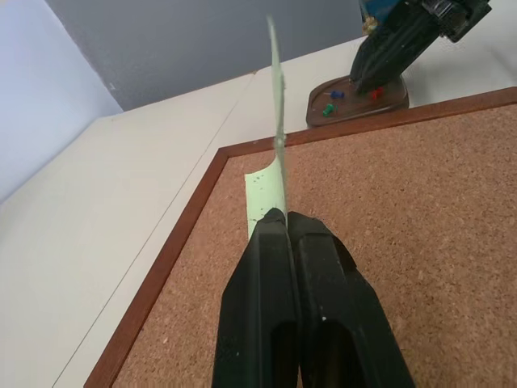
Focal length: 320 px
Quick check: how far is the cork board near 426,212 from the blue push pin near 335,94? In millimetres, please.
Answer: approximately 176 millimeters
